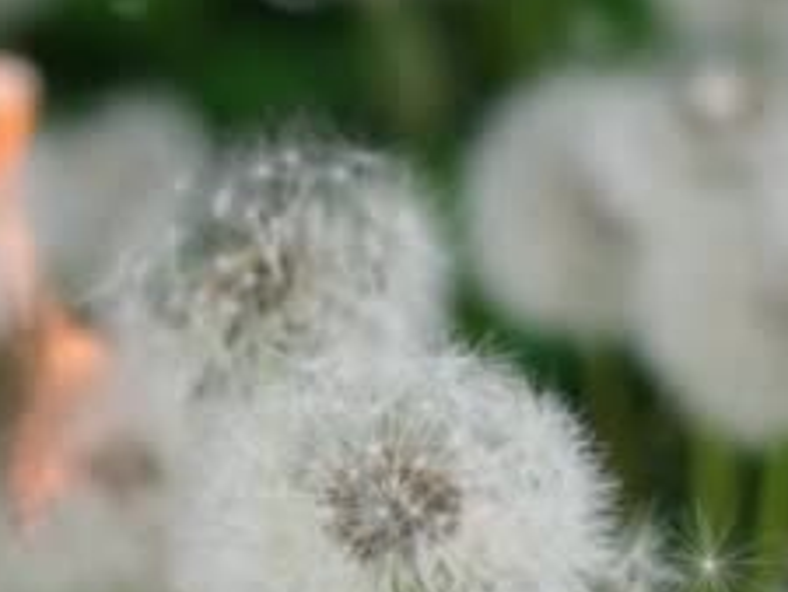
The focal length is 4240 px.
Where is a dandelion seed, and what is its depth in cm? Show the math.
Pixel: (390, 527)
Opposite edges: (180, 576), (600, 478)
Span in the image = sqrt((600 - 180)^2 + (576 - 478)^2) = 431 px
Actual span ≈ 4.4 cm
Distance from the camera = focal length * actual span / span in the image = 4240 * 4.4 / 431 = 43.3 cm
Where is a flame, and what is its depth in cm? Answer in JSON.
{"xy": [12, 257], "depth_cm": 54.3}
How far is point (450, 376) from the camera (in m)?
0.431
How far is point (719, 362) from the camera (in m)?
0.599
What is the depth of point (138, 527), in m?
0.570
